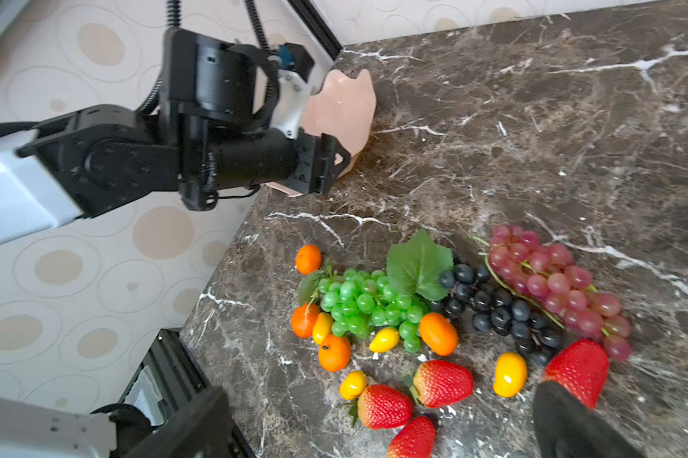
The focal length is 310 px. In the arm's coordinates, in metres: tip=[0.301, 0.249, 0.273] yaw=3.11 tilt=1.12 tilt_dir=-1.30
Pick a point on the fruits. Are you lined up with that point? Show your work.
Fruits: at (368, 302)
Where the gripper would land if lowered straight down: (530, 420)
Offset right in the image ≈ -0.143 m
Offset up in the image ≈ 0.114 m
Image right, in the arm's axes = (cos(yaw), sin(yaw)) = (cos(3.11), sin(3.11)) = (-1.000, 0.032)
Image up, in the arm's axes = (-sin(yaw), cos(yaw)) = (-0.032, -1.000)
Move = offset right · image right + offset up · image up = -0.143 · (-1.000, 0.032) + 0.114 · (-0.032, -1.000) = (0.139, -0.119) m
Target = tip + move = (0.301, 0.249) + (0.139, -0.119) = (0.440, 0.130) m
Distance to move = √(0.139² + (-0.119)²) = 0.183 m
Lined up (within 0.02 m)? 0.183 ≥ 0.02, so no
